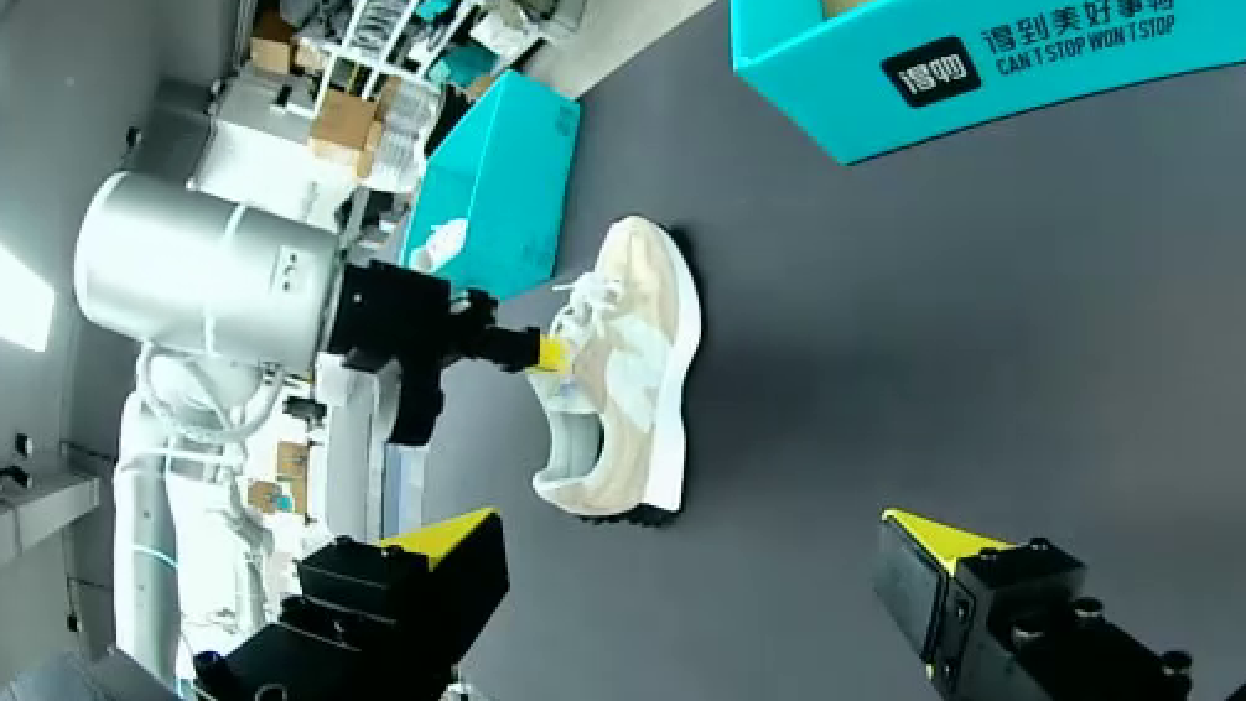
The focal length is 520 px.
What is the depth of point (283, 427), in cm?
336.7
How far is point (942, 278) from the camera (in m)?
0.325
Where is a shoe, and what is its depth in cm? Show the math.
Position in the image: (627, 325)
Opposite edges: (596, 515), (632, 217)
Size in pixels = √((632 - 596)² + (515 - 217)²) = 300 px
Physical size ≈ 27.3 cm
Depth = focal length · physical size / size in pixels = 520 · 27.3 / 300 = 47.3 cm
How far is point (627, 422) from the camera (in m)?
0.419
